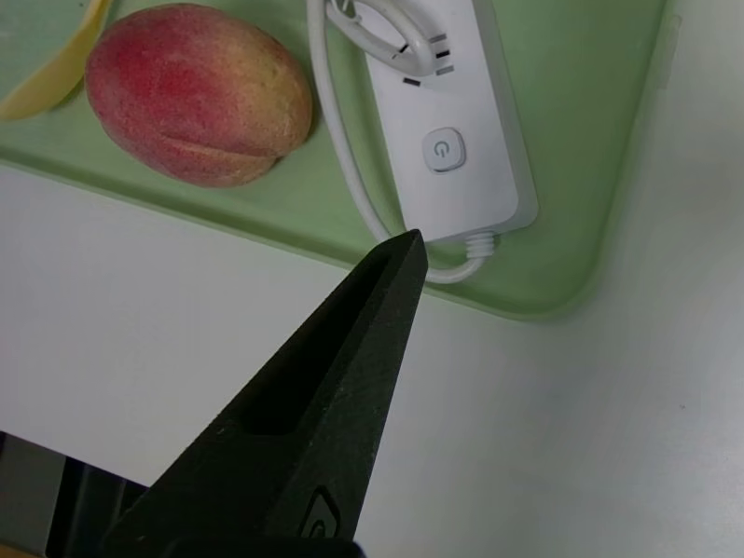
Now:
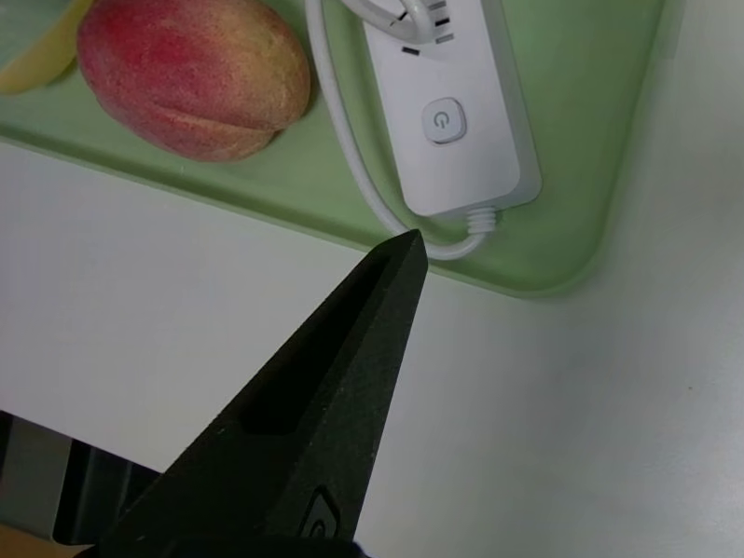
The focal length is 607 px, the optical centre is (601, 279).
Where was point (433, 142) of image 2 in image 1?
[432, 169]
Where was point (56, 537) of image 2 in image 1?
[48, 554]
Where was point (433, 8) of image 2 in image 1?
[433, 41]
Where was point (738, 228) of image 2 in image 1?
[730, 252]
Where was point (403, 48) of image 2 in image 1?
[404, 79]
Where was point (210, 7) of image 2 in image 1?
[216, 40]
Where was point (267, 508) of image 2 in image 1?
on the gripper
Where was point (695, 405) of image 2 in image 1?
[689, 424]
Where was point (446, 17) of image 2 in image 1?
[446, 49]
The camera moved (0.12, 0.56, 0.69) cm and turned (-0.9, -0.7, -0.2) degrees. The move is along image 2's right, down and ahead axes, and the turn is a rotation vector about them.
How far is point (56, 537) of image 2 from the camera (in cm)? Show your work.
Match in image 1: (48, 554)
Lens distortion: small
With the camera's turn undone = (48, 554) rotated by (0.9, 0.7, 0.2) degrees = (64, 538)
Shift in x = 64 - 56 = 8 px, too small to triangulate
Estimated depth ≈ 44.9 cm
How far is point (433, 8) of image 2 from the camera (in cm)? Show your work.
Match in image 1: (433, 41)
Lens distortion: small
With the camera's turn undone = (433, 41) rotated by (0.9, 0.7, 0.2) degrees = (441, 30)
Shift in y = 30 - 8 = 22 px
Pixels from centre = 30 - 279 = -249 px
Depth = (focal length * move down - pixels from centre * move ahead) / shift = (607 * 0.56 - (-249) * 0.69) / 22 = (339.92 - (-171.81)) / 22 = 511.73 / 22 = 23.3 cm
